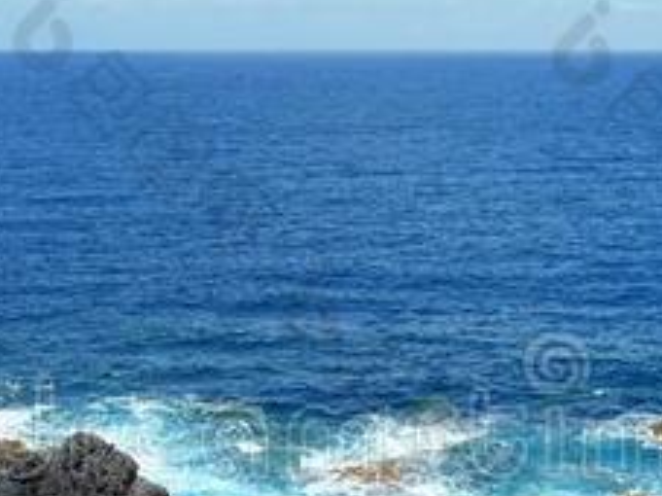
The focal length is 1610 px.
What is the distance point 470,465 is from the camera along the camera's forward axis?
72.5 metres

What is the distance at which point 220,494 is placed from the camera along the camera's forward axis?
69.2m

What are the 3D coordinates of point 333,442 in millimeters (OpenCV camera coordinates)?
(135, 9219, 75942)

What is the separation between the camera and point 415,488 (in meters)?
69.5

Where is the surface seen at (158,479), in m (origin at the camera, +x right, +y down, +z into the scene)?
(-7.60, 10.25, 70.80)

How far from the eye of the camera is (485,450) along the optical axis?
74.5m

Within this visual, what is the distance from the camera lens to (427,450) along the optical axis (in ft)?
244

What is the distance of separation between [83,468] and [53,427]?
2038cm

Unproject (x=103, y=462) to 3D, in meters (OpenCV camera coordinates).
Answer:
(-8.24, 7.78, 58.23)

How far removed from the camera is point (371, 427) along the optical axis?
78.0 m

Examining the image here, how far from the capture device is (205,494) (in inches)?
2723

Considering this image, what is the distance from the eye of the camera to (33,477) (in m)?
58.4

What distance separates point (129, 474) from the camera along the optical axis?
190ft
